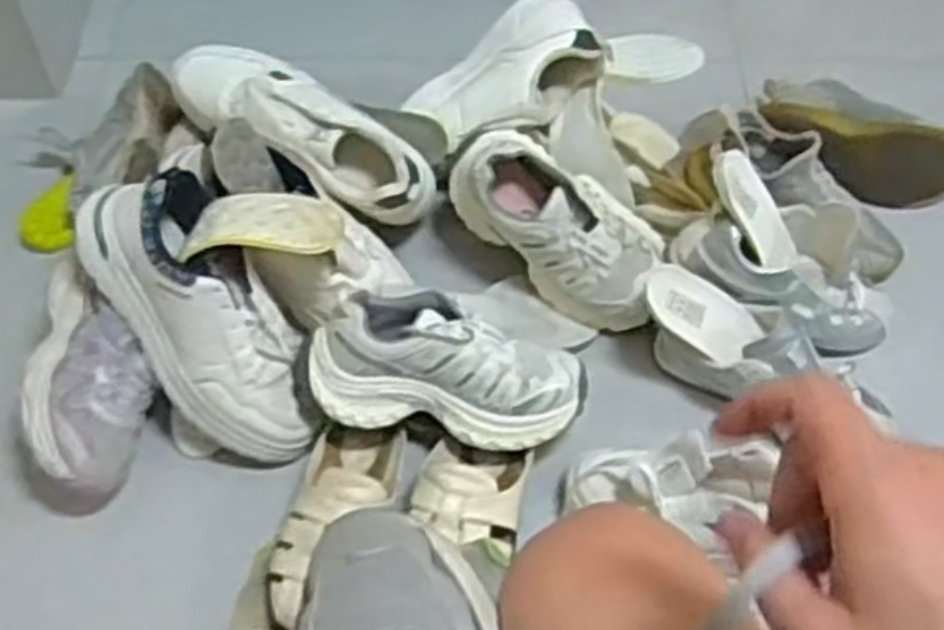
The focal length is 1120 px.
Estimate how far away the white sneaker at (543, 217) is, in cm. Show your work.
Opposite edges: (457, 157), (649, 316)
Real span parallel to the image plane ≈ 26.0 cm
Span in the image = √((649 − 457)² + (316 − 157)²) = 249 px
Distance = focal length × real span ÷ span in the image = 1120 × 26.0 ÷ 249 = 116.9 cm
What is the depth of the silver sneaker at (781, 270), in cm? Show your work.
Opposite edges: (695, 221), (880, 342)
Real span parallel to the image plane ≈ 22.5 cm
Span in the image = √((880 − 695)² + (342 − 221)²) = 221 px
Distance = focal length × real span ÷ span in the image = 1120 × 22.5 ÷ 221 = 114.0 cm
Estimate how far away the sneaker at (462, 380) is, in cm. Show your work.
Opposite edges: (310, 344), (583, 392)
Real span parallel to the image plane ≈ 25.6 cm
Span in the image = √((583 − 310)² + (392 − 344)²) = 277 px
Distance = focal length × real span ÷ span in the image = 1120 × 25.6 ÷ 277 = 103.5 cm
